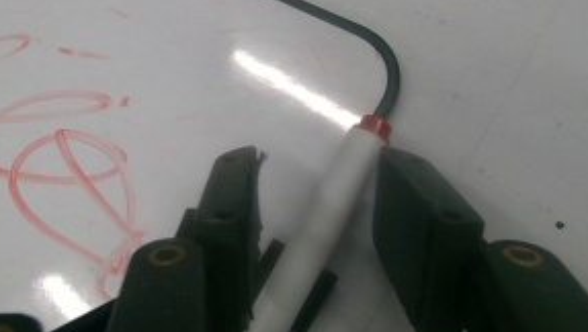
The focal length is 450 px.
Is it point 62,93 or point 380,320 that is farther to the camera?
point 62,93

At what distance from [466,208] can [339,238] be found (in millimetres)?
41

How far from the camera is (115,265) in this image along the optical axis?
119 millimetres

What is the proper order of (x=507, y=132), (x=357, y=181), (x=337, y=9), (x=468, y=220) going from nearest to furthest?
(x=468, y=220) → (x=357, y=181) → (x=507, y=132) → (x=337, y=9)

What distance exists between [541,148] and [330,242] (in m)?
0.062

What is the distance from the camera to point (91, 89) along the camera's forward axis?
0.140 metres

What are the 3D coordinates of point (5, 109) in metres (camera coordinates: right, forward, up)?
(-0.094, 0.142, 0.018)

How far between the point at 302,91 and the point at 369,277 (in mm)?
55

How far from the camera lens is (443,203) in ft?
0.246

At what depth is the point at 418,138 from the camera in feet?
0.406

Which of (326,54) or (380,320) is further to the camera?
(326,54)

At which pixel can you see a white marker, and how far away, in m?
[324,224], 0.100 m

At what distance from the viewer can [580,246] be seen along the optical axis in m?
0.109

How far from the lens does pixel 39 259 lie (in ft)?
0.402

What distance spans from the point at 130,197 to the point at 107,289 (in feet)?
0.084

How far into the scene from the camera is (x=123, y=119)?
0.134 meters

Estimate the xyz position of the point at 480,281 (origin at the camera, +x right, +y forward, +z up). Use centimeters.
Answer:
(2.8, 6.7, -1.7)

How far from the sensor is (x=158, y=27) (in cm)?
14.4
